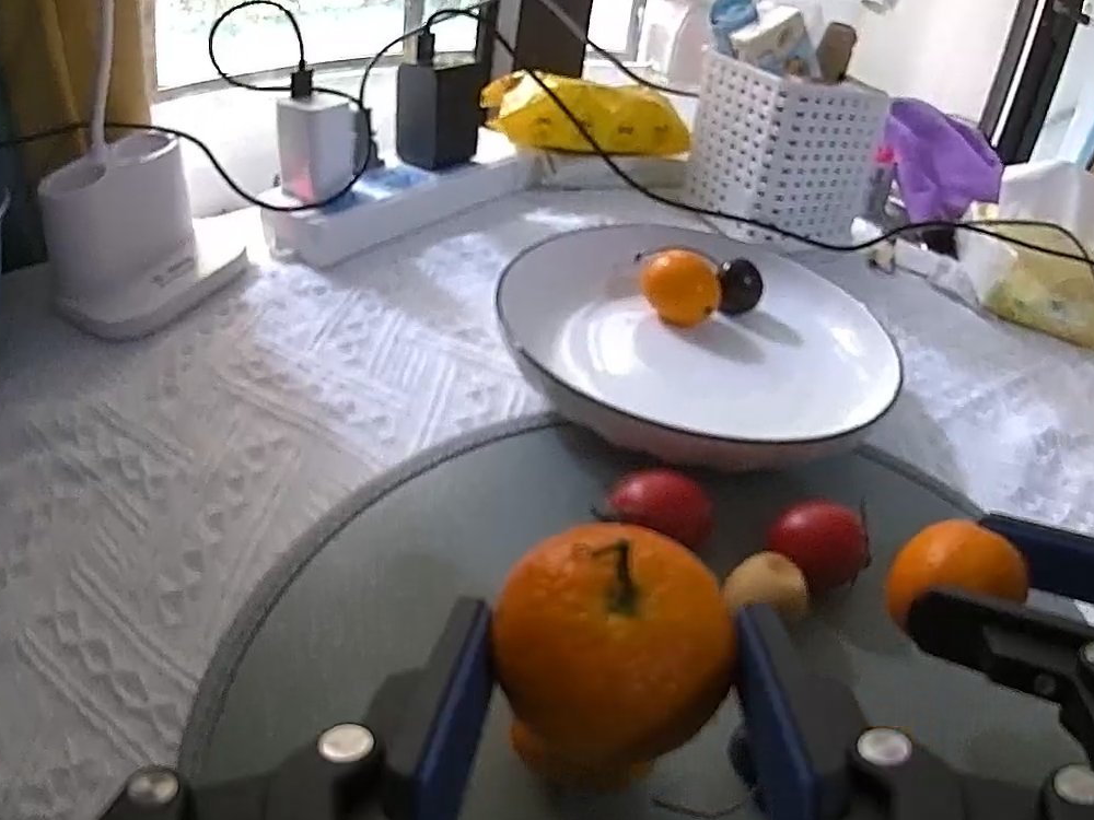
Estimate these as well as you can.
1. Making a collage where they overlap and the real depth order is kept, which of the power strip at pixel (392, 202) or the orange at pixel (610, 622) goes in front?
the orange
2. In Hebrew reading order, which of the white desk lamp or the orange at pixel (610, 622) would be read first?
the orange
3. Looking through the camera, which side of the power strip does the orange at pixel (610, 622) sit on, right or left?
right
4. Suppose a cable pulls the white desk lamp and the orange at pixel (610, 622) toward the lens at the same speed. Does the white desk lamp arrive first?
no
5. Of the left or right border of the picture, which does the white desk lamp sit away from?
right
